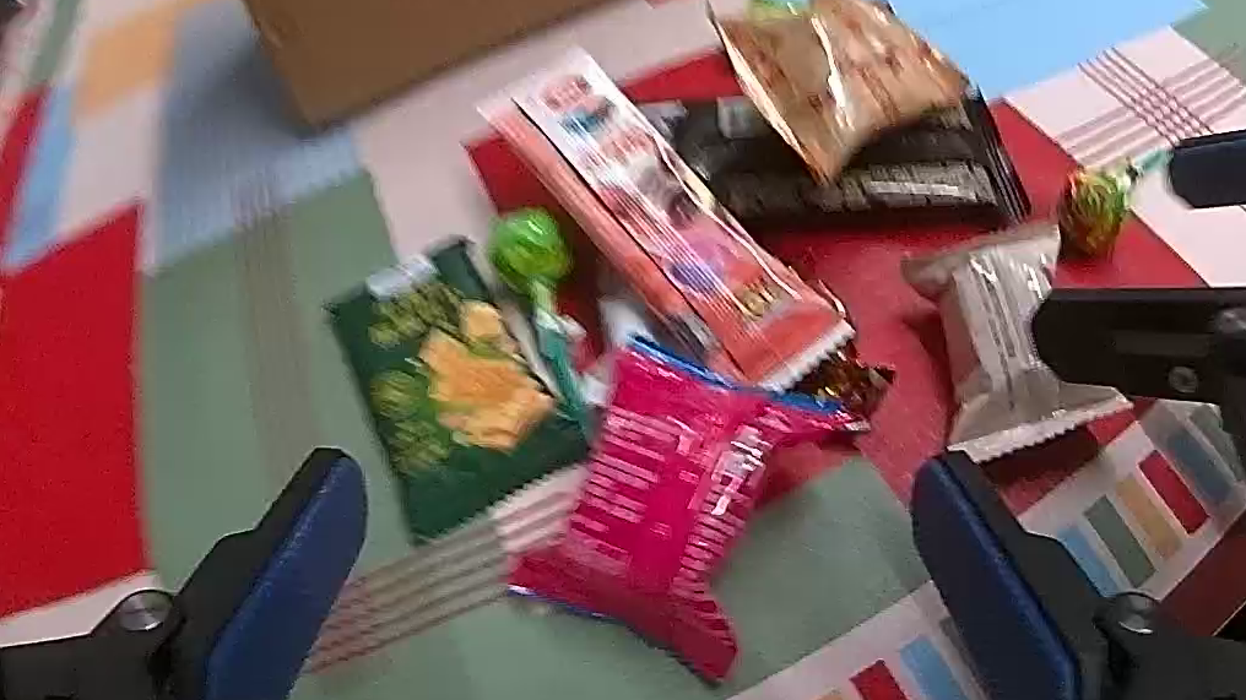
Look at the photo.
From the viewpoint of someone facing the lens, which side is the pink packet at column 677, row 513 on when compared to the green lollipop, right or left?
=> right
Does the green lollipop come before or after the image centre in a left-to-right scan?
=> after
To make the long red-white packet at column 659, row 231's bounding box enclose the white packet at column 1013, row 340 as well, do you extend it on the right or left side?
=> right
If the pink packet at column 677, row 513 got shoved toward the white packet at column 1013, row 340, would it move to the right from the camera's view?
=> yes
